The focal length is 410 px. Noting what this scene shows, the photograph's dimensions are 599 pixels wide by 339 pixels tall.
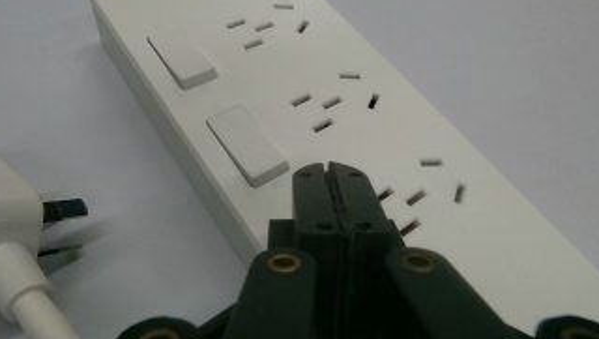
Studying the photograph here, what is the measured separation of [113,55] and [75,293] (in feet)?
0.315

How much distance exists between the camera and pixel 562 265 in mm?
126

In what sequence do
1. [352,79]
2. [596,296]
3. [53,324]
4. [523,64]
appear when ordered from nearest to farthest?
[53,324], [596,296], [352,79], [523,64]

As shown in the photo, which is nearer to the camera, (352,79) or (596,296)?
(596,296)

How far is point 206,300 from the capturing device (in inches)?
5.01

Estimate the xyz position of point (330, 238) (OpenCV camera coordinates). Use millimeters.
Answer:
(6, 13, 77)

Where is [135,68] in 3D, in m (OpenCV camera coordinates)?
(-0.058, -0.036, 0.143)

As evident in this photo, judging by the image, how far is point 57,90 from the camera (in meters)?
0.160

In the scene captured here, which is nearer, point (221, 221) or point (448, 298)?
point (448, 298)

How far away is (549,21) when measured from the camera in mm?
237

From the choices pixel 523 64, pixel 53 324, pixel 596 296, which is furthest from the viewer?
pixel 523 64

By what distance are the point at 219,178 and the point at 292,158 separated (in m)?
0.024

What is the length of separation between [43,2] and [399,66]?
0.556 feet

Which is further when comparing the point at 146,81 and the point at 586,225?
the point at 586,225

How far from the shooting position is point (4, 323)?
0.114m

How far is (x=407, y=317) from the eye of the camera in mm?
63

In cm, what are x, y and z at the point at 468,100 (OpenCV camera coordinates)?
(7.9, -3.2, 19.3)

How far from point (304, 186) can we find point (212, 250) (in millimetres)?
58

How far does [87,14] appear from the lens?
18.4cm

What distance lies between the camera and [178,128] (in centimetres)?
13.1

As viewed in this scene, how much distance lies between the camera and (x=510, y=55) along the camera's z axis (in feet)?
0.708

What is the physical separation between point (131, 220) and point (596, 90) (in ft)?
0.750

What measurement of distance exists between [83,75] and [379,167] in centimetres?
12.6
